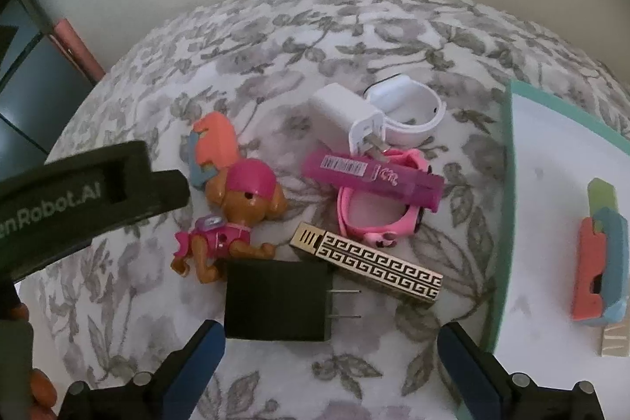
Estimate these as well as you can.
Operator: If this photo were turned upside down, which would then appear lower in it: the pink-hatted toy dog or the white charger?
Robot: the white charger
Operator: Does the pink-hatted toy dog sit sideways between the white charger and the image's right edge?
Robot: no
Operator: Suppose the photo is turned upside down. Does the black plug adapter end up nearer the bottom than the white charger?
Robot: no
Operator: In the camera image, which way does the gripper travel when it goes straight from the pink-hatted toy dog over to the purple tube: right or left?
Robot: right
